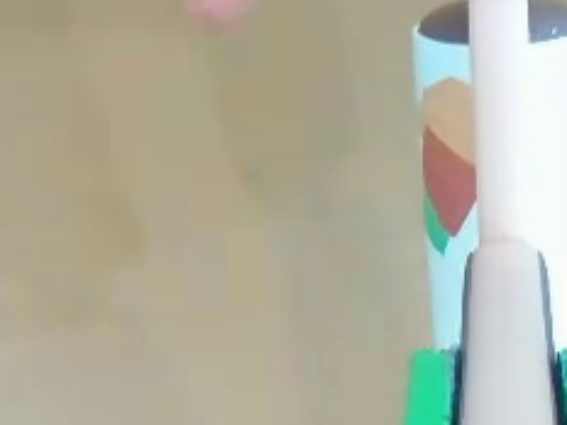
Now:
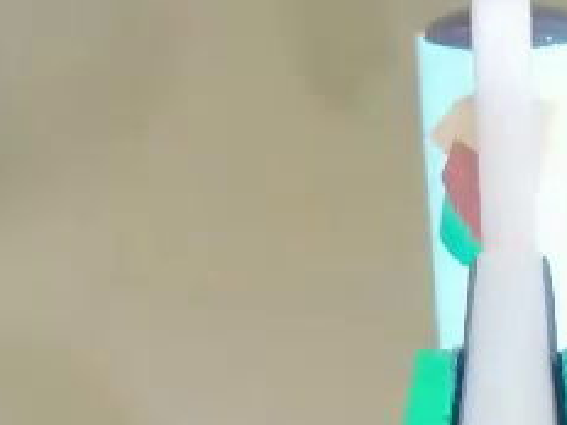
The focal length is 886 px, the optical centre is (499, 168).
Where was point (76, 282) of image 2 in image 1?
out of view
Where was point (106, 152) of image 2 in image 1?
out of view
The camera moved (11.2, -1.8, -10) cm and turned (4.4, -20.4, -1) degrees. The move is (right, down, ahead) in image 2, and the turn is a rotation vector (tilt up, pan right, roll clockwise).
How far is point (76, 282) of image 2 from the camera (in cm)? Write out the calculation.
Match in image 1: out of view, so can't triangulate
Depth ≈ 37.3 cm
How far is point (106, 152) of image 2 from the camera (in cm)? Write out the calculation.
Match in image 1: out of view, so can't triangulate
Depth ≈ 37.6 cm
